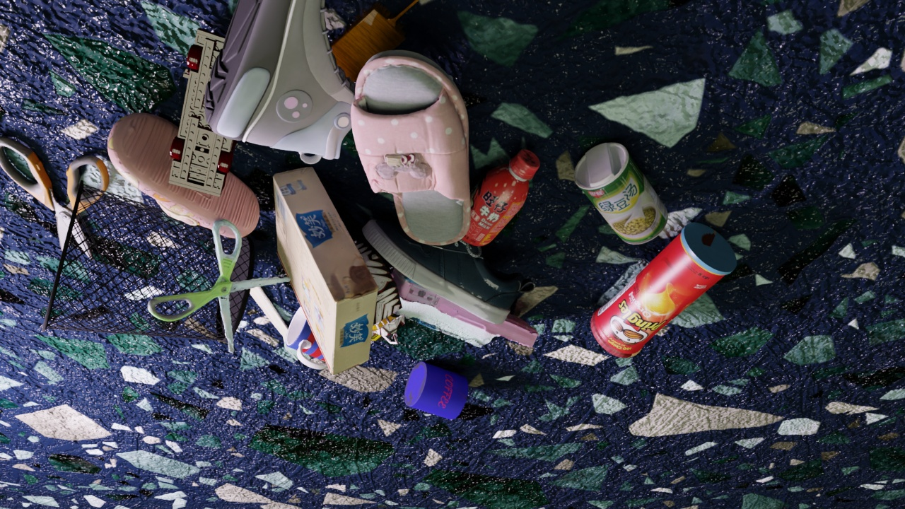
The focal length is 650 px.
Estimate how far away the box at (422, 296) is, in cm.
97.9
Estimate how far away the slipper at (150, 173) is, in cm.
77.8
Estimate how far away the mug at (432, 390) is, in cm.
114.4
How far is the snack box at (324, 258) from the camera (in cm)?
79.4
